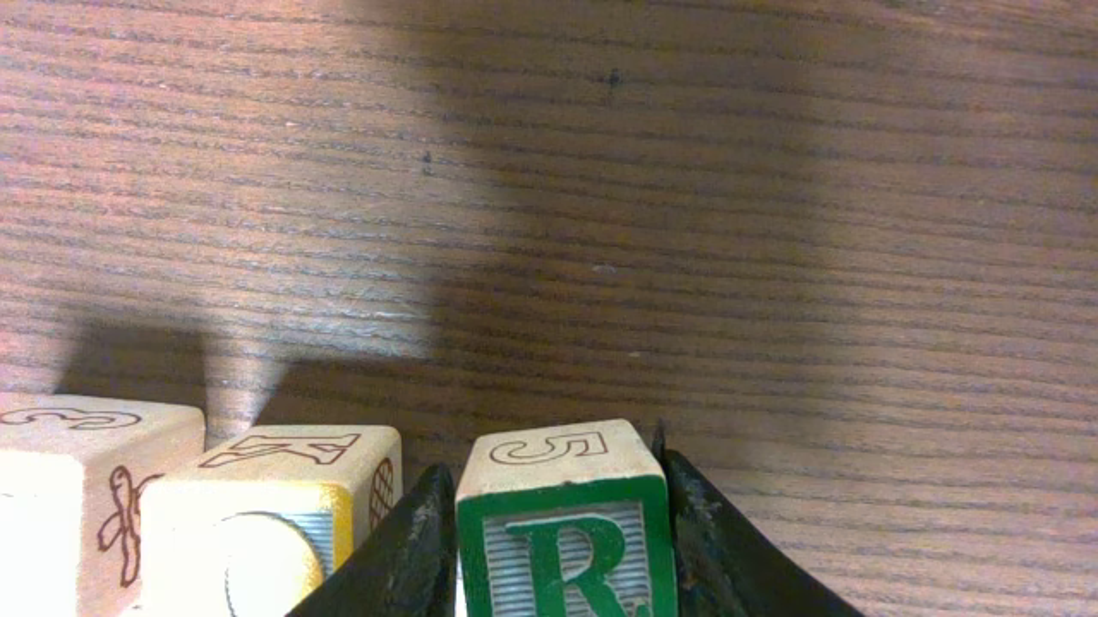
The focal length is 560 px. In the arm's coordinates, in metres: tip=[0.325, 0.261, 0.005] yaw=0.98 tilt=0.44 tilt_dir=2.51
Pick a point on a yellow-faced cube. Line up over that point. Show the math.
Yellow-faced cube: pixel (275, 513)
Going straight down, the gripper lands at: (542, 510)
Offset right in the image ≈ -0.037 m
Offset up in the image ≈ 0.005 m
Image right, in the arm's axes = (cos(yaw), sin(yaw)) = (cos(0.98), sin(0.98)) = (0.557, 0.830)
Image up, in the arm's axes = (-sin(yaw), cos(yaw)) = (-0.830, 0.557)
Move = offset right × image right + offset up × image up = -0.037 × (0.557, 0.830) + 0.005 × (-0.830, 0.557) = (-0.025, -0.028) m
Goal = tip + move = (0.325, 0.261) + (-0.025, -0.028) = (0.300, 0.233) m
Distance to move = √((-0.025)² + (-0.028)²) = 0.038 m
Already lined up (within 0.02 m)? 0.038 ≥ 0.02, so no
